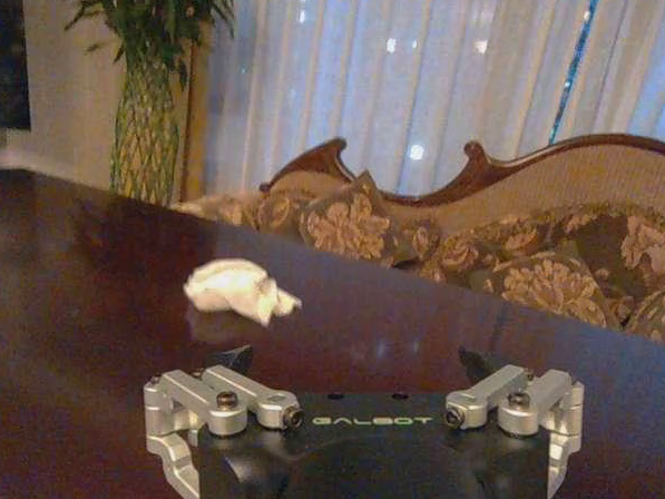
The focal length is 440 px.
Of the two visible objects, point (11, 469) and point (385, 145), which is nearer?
point (11, 469)

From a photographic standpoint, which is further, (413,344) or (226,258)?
(226,258)

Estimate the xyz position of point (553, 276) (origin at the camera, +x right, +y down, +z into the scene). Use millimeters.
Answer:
(657, 82, 1286)

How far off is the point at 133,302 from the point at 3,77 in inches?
91.31

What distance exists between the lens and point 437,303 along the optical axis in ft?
1.587

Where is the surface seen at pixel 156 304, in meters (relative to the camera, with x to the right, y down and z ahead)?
(-0.156, 0.049, 0.386)

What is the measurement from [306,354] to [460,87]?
2.264 metres

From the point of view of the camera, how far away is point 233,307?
0.383 meters

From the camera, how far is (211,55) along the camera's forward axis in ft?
8.909

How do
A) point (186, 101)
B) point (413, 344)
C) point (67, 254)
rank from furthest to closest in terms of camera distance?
point (186, 101) → point (67, 254) → point (413, 344)

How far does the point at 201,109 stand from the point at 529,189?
80.93 inches

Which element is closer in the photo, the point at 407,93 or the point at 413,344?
the point at 413,344

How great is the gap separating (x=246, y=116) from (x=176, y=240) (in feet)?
7.666

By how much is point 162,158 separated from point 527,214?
1718mm

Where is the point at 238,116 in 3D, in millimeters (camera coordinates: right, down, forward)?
(-585, -835, 2741)

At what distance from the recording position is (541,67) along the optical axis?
2.101 meters

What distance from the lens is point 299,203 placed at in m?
1.696

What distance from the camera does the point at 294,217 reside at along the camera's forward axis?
1.668 metres

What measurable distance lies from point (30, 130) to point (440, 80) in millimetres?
2121

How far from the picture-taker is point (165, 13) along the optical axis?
6.258 ft

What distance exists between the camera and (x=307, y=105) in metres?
2.591

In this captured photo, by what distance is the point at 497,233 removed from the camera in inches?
58.28

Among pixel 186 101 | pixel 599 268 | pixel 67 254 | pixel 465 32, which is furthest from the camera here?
pixel 186 101
